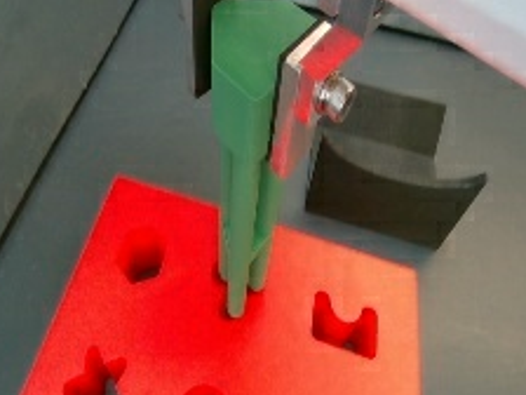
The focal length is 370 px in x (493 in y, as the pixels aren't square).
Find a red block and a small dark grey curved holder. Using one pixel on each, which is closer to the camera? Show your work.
Red block: at (320, 367), depth ≈ 22.4 cm
Small dark grey curved holder: at (374, 172), depth ≈ 28.4 cm
Depths: 22.4 < 28.4
Closer to the camera: red block
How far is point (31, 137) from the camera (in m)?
0.34
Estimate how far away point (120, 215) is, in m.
0.27
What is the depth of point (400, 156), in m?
0.36
